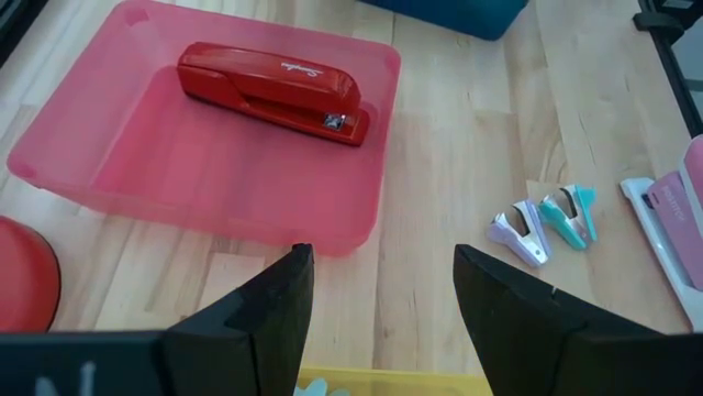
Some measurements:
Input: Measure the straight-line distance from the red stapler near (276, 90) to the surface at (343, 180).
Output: ~97 mm.
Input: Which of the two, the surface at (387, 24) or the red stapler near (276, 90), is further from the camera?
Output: The surface at (387, 24).
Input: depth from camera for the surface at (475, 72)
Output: ~395 mm.
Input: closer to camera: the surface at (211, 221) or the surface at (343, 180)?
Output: The surface at (211, 221).
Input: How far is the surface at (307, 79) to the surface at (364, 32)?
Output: ~160 mm.
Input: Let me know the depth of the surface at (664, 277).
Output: ~303 mm.
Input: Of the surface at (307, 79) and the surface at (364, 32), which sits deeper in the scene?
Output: The surface at (364, 32).
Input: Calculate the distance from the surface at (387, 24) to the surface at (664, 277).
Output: ~374 mm.
